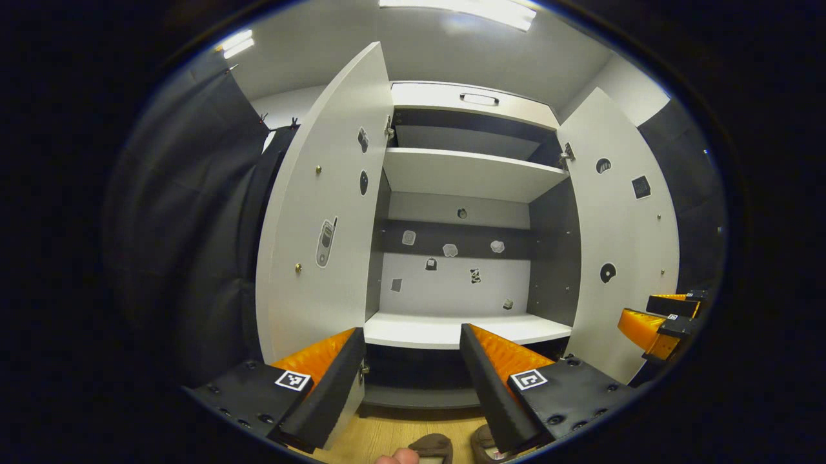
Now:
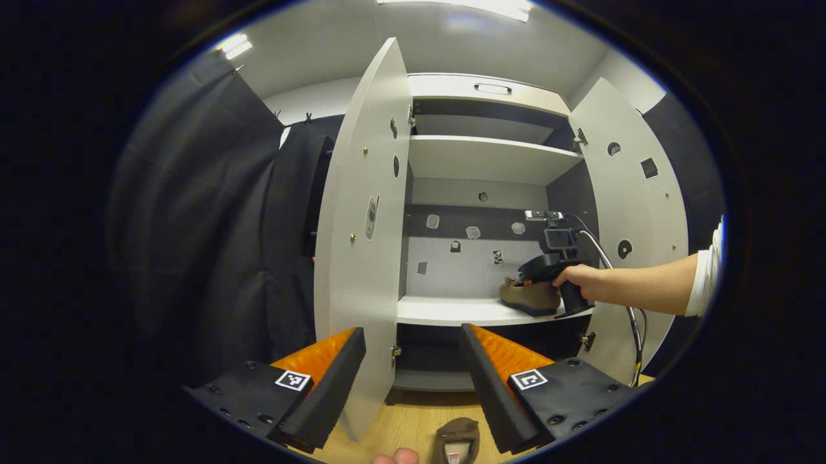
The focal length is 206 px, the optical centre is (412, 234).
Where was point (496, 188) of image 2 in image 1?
[476, 205]
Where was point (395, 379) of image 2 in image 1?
[365, 395]
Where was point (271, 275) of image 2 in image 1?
[247, 283]
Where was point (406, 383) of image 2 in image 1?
[376, 399]
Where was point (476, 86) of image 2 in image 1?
[462, 96]
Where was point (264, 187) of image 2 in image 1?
[244, 193]
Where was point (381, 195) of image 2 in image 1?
[341, 216]
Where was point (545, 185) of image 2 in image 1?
[528, 203]
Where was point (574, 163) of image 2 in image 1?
[558, 180]
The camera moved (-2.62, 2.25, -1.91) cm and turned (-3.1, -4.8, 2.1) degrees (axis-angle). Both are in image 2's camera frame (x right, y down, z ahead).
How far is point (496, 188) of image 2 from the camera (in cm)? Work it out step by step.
Same point in image 1: (476, 205)
Lens distortion: too large to triangulate
Estimated depth: about 65.7 cm
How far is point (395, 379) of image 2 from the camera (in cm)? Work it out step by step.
Same point in image 1: (365, 395)
Lens distortion: too large to triangulate
Estimated depth: about 36.5 cm
